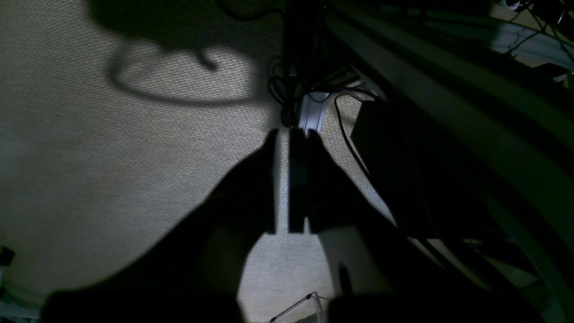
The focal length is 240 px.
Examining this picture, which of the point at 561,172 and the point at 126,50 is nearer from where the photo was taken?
the point at 561,172

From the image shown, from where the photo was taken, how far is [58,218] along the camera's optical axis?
834mm

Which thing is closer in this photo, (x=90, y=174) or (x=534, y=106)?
(x=534, y=106)

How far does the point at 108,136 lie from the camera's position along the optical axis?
2.184 ft

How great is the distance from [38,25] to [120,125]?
0.833 ft

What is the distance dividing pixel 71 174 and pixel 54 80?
0.297 meters

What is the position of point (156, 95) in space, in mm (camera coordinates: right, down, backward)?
(-341, -172, -612)

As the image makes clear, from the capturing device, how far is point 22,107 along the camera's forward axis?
0.601 metres

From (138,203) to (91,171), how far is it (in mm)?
170

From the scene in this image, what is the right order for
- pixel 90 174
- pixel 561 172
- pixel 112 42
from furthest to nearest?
pixel 90 174 > pixel 112 42 > pixel 561 172

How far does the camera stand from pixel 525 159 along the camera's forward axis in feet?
0.391

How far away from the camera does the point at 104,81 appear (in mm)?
582

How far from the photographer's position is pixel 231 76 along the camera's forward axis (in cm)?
59.9

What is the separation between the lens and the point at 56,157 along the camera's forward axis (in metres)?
0.692

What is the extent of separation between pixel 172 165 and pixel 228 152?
0.591 feet

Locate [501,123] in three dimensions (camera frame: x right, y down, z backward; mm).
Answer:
(114, -22, -130)

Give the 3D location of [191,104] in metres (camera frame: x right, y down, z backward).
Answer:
(-0.261, -0.155, -0.633)

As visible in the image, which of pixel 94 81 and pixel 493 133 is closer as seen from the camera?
pixel 493 133

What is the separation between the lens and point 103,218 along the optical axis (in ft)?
2.791

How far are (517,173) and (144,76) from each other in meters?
0.693

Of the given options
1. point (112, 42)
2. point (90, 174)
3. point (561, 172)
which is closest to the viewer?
point (561, 172)

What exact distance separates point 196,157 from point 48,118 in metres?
0.375

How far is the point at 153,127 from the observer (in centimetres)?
66.2
